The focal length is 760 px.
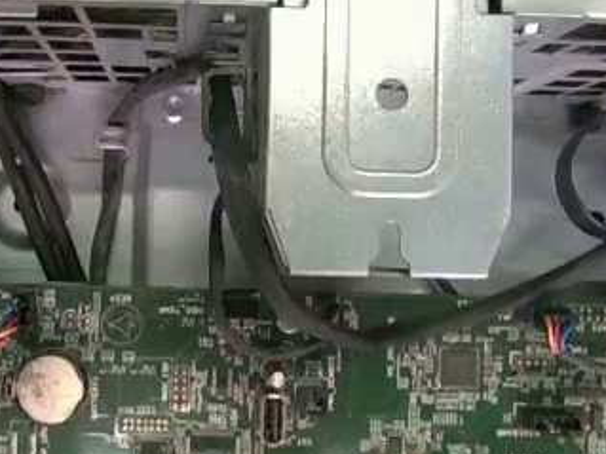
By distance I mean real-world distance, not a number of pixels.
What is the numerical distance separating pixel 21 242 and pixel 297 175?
0.417 feet

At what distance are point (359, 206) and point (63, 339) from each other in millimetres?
117

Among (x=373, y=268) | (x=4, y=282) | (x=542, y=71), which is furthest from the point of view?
(x=4, y=282)

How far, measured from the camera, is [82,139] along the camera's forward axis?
247mm

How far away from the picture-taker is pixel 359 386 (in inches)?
9.58

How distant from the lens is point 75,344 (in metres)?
0.23

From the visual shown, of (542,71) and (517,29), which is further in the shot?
(542,71)

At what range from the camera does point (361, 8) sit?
16.0 centimetres

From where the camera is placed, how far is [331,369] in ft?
0.79

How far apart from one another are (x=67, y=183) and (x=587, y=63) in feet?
0.53

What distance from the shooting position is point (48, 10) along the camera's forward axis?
161 millimetres

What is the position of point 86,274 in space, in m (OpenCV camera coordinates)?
(-0.072, 0.016, 0.245)

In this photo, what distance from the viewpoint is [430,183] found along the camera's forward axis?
0.16m

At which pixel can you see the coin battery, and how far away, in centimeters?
[50,390], 22.3 centimeters

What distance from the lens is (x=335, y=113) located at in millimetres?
159

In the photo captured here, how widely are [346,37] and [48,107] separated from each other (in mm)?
128

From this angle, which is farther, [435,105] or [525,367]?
[525,367]

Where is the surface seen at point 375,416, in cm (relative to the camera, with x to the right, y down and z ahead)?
(2.2, 6.0, 24.4)
